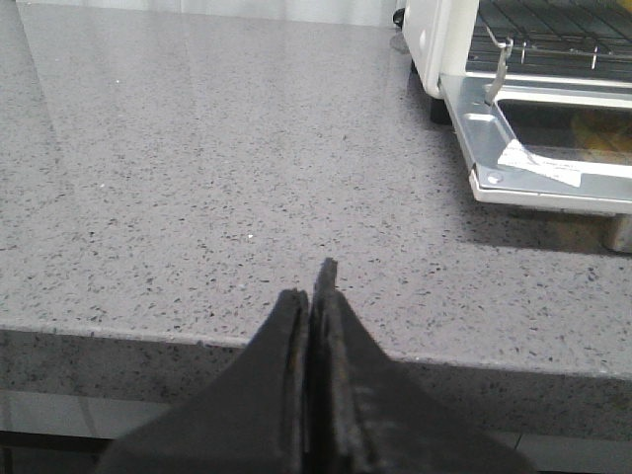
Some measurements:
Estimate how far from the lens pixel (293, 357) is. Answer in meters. About 0.090 meters.
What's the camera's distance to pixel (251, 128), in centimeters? About 36.1 centimeters.
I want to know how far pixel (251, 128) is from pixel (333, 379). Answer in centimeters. About 30.0 centimeters.
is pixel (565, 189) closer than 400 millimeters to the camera Yes.
